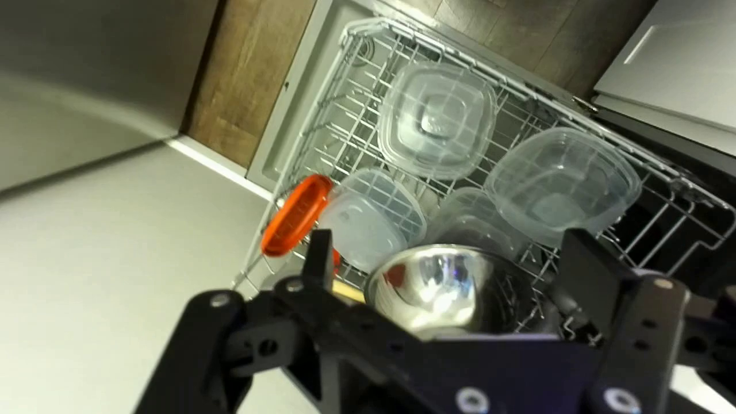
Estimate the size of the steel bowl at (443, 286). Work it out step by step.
True size ≈ 26.8 cm
Edge pixels: (364, 293), (530, 286)
Size in pixels = √((530 - 364)² + (293 - 286)²) = 166 px
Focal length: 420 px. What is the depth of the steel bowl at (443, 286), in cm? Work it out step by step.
Depth = focal length × true size / size in pixels = 420 × 26.8 / 166 = 67.8 cm
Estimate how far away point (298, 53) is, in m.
1.058
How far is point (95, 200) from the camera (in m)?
0.920
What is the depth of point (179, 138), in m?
1.352
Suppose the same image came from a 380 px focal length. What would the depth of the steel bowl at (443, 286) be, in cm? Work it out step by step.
Depth = focal length × true size / size in pixels = 380 × 26.8 / 166 = 61.3 cm
